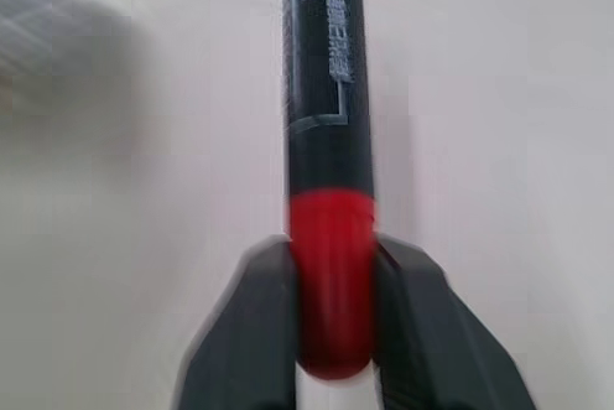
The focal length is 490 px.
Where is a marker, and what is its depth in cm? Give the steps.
Location: (327, 102)
Opposite edges: (287, 148), (369, 146)
Span in pixels = √((369 - 287)² + (148 - 146)²) = 82 px
Actual span ≈ 1.6 cm
Depth = focal length × actual span / span in pixels = 490 × 1.6 / 82 = 9.6 cm
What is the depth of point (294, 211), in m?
0.094
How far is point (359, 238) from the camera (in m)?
0.090
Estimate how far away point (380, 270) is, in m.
0.083
